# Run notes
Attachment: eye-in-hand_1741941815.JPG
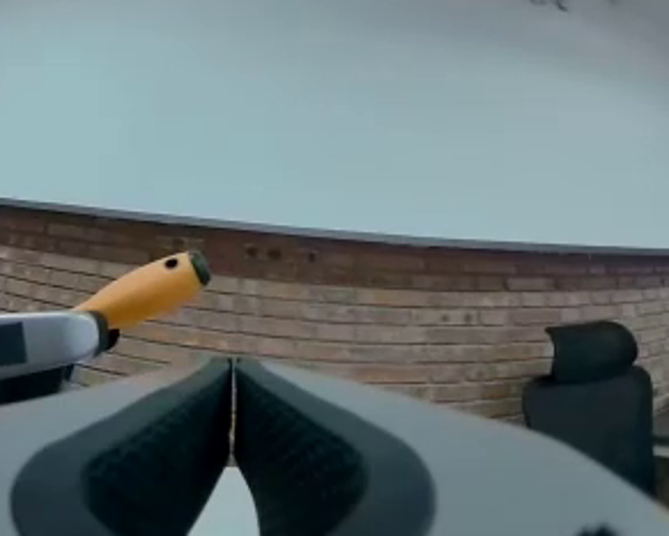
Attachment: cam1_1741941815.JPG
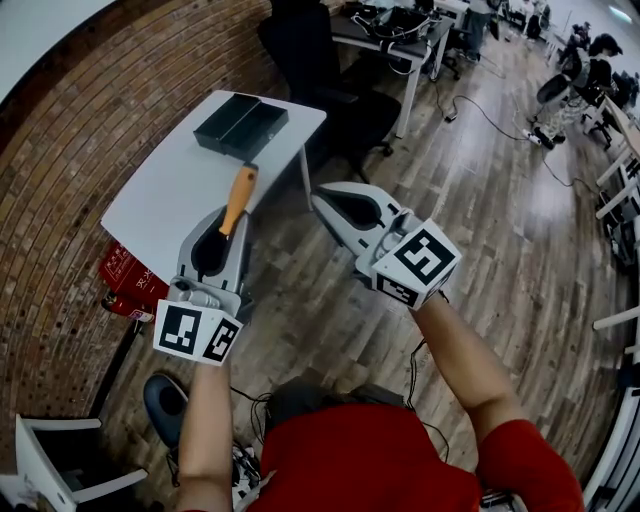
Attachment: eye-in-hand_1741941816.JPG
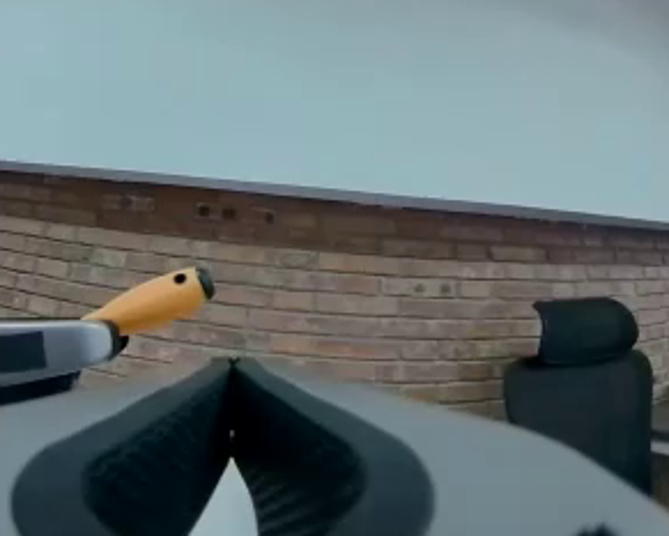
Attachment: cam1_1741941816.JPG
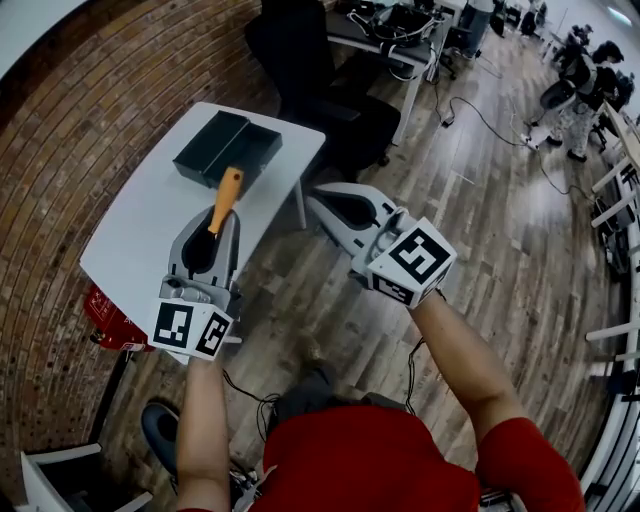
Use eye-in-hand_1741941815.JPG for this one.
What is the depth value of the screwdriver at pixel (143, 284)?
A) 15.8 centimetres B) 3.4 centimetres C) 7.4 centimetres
A)
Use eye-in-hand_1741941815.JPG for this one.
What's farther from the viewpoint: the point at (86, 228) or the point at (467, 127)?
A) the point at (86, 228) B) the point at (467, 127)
B)
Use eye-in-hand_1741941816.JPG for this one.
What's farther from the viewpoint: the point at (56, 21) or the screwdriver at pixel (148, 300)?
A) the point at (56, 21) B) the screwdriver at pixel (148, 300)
A)
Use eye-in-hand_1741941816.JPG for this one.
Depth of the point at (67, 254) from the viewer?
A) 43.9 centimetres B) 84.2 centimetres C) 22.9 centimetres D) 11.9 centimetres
B)
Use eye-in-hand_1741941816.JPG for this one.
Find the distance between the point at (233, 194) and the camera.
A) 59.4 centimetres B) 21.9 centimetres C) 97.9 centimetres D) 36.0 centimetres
C)
